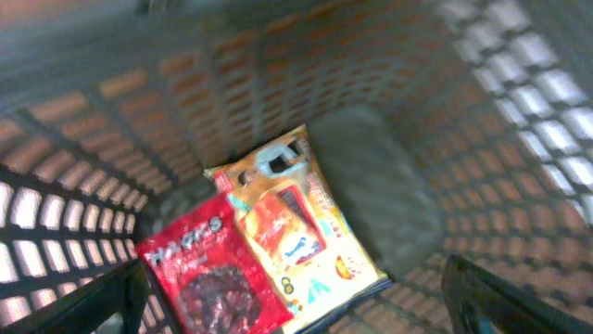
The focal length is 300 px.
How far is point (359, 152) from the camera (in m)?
0.423
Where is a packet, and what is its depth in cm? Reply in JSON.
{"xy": [225, 301], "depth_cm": 32.5}
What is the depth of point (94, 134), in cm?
19.1
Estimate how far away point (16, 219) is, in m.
0.191
